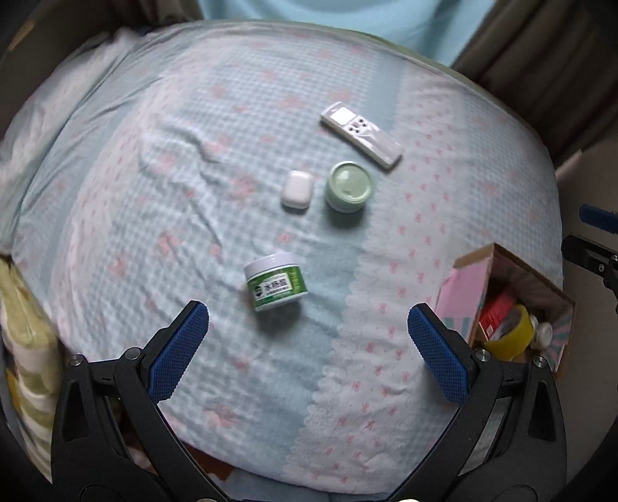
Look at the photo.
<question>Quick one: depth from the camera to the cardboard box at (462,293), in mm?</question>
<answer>270 mm, roughly.</answer>
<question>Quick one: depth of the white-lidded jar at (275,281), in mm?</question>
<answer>261 mm, roughly.</answer>
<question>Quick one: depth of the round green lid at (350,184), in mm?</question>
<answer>328 mm, roughly.</answer>
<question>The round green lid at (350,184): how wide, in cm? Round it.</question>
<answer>Somewhere near 6 cm.</answer>
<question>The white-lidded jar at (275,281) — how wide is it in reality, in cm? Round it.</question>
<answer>Best guess: 6 cm.</answer>
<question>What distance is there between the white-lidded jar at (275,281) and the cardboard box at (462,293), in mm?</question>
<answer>249 mm</answer>
